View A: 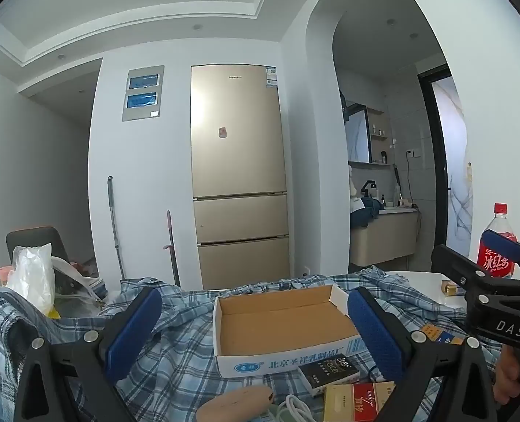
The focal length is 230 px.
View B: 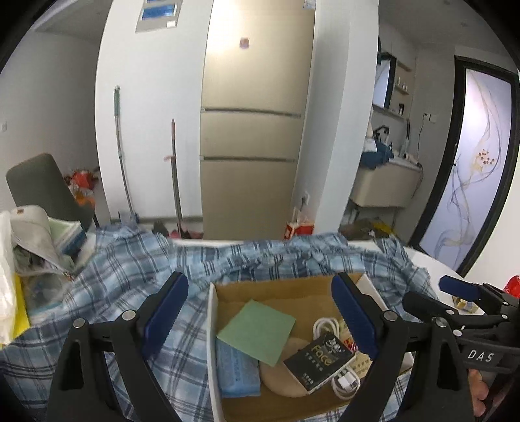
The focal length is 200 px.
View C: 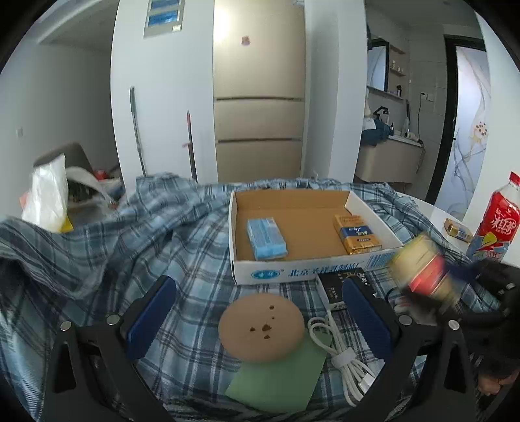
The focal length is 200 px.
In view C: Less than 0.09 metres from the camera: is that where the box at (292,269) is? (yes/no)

No

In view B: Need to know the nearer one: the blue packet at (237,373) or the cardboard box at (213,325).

The nearer one is the blue packet.

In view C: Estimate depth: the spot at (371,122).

The spot at (371,122) sits about 1.2 metres away.

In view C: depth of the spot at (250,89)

Maybe 0.9 metres.

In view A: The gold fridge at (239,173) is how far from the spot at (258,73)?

Looks like 0.7 metres.

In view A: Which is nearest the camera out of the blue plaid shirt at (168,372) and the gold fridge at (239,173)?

That would be the blue plaid shirt.

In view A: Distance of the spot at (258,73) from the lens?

It's 1.2 metres away.

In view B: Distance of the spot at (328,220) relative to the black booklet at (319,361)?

The distance is about 1.4 metres.

